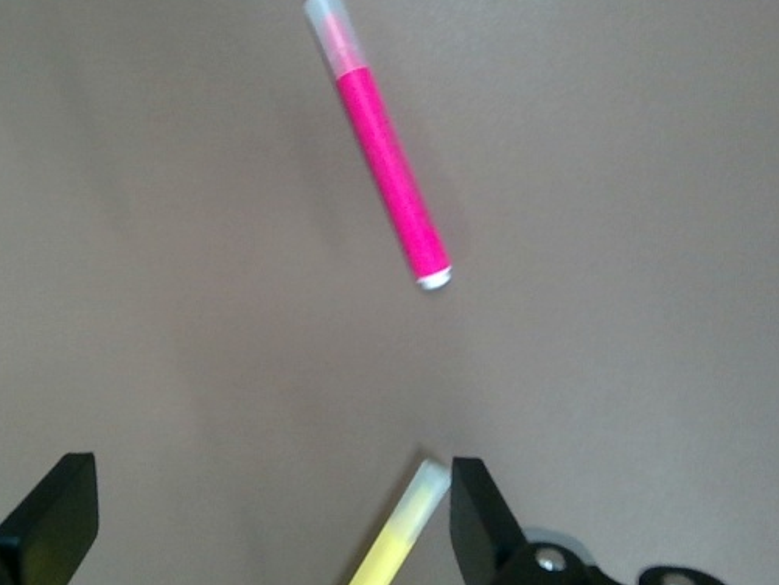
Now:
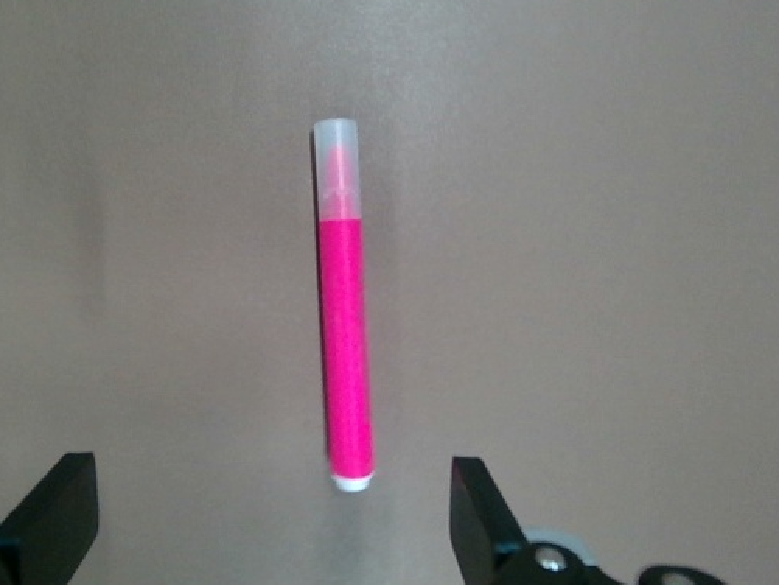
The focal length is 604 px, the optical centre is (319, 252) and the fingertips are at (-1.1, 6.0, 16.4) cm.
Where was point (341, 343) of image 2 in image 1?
[383, 170]
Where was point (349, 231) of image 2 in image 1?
[359, 77]
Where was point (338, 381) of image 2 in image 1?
[392, 200]
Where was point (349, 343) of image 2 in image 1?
[390, 169]
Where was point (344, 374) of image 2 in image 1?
[395, 193]
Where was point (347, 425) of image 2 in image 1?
[412, 235]
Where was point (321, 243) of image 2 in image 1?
[342, 97]
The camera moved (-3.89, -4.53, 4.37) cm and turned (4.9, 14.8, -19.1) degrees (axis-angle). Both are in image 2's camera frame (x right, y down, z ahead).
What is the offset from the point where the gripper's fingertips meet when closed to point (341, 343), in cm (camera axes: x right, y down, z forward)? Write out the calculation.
In image 1: (383, 170)
Lens distortion: small
Corrected for the turn = (383, 170) rotated by (-4.9, -14.8, 19.1) degrees = (244, 221)
Shift in y = 221 - 343 = -122 px
Pixels from centre = 221 - 252 = -31 px
Depth = (focal length * move down - pixels from centre * move ahead) / shift = (604 * (-4.53) - (-31) * 4.37) / (-122) = (-2736.12 - (-135.47)) / (-122) = -2600.65 / (-122) = 21.3 cm
Right of the camera = (x - centre x) * depth / focal length = (341 - 319) * 21.3 / 604 = 0.8 cm
Down from the camera = (y - centre y) * depth / focal length = (343 - 252) * 21.3 / 604 = 3.2 cm
Offset = (right, down, depth) - fingertips = (0.8, 3.2, 21.3) - (-1.1, 6.0, 16.4) = (1.9, -2.8, 4.9) cm
Between the fingers? no
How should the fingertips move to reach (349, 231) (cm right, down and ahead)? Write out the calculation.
In image 1: (359, 77)
Lens distortion: small
Corrected for the turn = (359, 77) rotated by (-4.9, -14.8, 19.1) degrees = (251, 127)
Shift in y = 127 - 231 = -104 px
Pixels from centre = 127 - 252 = -125 px
Depth = (focal length * move down - pixels from centre * move ahead) / shift = (604 * (-4.53) - (-125) * 4.37) / (-104) = (-2736.12 - (-546.25)) / (-104) = -2189.87 / (-104) = 21.1 cm
Right of the camera = (x - centre x) * depth / focal length = (349 - 319) * 21.1 / 604 = 1.0 cm
Down from the camera = (y - centre y) * depth / focal length = (231 - 252) * 21.1 / 604 = -0.7 cm
Offset = (right, down, depth) - fingertips = (1.0, -0.7, 21.1) - (-1.1, 6.0, 16.4) = (2.1, -6.7, 4.7) cm
Between the fingers? no
